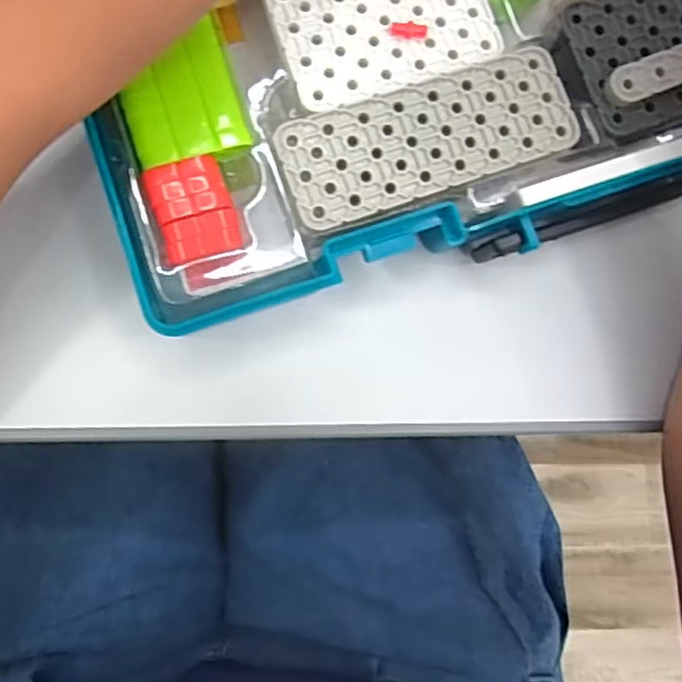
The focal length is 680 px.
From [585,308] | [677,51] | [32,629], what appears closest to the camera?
[677,51]

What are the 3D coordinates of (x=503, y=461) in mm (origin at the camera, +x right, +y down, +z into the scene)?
(101, 75, 434)

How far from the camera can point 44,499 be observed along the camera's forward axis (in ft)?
1.172

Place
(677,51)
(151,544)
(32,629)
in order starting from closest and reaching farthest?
(677,51) → (32,629) → (151,544)

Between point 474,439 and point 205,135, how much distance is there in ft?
0.879

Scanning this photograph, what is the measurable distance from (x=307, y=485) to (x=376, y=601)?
71 mm

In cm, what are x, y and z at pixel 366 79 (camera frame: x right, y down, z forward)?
(0.9, -9.1, 23.2)

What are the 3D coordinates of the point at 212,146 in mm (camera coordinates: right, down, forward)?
(-42, -64, 217)

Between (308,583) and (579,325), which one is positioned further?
(308,583)

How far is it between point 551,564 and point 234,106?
364mm

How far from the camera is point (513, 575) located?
0.393 meters

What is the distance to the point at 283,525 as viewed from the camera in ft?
1.311

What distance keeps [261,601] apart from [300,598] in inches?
1.13

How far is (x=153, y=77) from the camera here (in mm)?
212

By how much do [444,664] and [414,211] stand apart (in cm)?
25.0

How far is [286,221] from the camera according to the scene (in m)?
0.220

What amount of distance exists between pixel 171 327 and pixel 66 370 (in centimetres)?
5.9

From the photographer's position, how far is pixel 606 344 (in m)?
0.274

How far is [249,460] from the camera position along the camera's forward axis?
41.6cm

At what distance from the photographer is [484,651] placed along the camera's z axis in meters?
0.374

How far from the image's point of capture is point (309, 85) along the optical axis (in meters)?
0.228

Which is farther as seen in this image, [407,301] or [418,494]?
[418,494]

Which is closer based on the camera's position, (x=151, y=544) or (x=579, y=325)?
(x=579, y=325)
